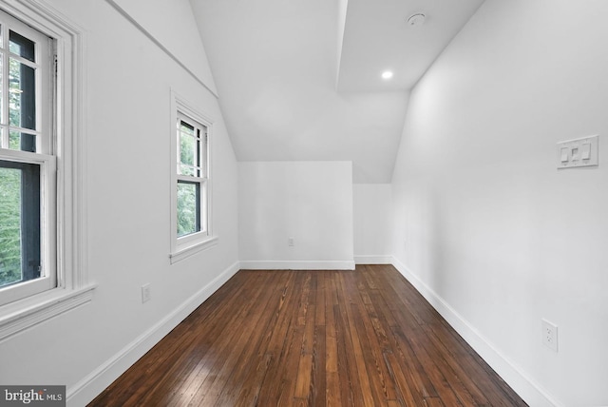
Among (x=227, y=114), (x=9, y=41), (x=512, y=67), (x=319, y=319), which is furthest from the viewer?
(x=227, y=114)

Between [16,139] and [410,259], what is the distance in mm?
3619

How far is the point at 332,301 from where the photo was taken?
2869 mm

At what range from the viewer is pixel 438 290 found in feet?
8.64

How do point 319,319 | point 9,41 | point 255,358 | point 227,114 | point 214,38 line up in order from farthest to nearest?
point 227,114, point 214,38, point 319,319, point 255,358, point 9,41

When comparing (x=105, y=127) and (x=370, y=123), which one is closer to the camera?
(x=105, y=127)

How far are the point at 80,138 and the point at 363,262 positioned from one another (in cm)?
391

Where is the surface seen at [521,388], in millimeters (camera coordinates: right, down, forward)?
(1188, 1011, 1503)

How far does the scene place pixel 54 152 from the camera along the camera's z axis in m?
1.39

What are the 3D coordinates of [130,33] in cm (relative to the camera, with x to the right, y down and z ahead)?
(-116, -114, 184)

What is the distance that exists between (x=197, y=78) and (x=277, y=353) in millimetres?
2618

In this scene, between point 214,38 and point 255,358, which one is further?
point 214,38

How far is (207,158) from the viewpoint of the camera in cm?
314

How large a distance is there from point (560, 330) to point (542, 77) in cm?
123

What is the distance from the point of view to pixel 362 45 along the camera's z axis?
7.52 feet

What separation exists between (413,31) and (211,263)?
2948 millimetres

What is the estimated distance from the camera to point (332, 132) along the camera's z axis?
12.5 ft

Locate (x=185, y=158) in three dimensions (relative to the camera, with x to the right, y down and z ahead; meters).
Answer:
(-1.21, -0.46, 2.82)

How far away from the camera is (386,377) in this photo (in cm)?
166

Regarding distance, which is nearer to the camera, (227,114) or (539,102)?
(539,102)

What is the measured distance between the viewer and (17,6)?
1204mm

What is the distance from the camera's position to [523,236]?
1523 mm

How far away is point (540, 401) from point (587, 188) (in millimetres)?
1082
